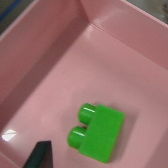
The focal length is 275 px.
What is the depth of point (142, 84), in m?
0.399
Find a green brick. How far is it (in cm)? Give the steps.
Pixel: (96, 132)
Opposite edges: (85, 156), (106, 106)
Apparent span = √((106 - 85)² + (156 - 106)²) = 54 px
True span ≈ 6.4 cm
Distance = focal length × true span / apparent span = 275 × 6.4 / 54 = 32.6 cm
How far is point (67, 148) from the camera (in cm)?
36.5
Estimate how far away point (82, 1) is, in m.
0.394
